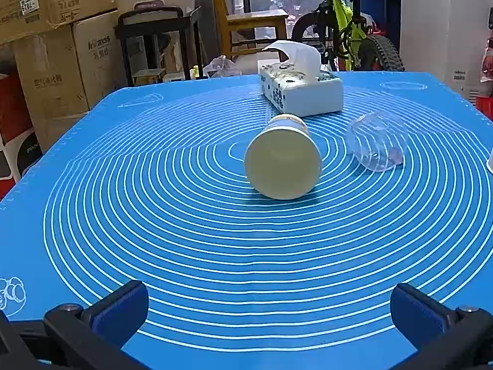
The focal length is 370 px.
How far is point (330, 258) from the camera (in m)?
0.277
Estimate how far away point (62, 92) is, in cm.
85.9
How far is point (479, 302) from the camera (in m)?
0.225
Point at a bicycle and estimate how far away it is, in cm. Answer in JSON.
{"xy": [349, 43], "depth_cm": 110.3}
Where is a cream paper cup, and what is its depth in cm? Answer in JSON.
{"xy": [283, 157], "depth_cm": 32.6}
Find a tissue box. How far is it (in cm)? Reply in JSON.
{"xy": [294, 95], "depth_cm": 48.9}
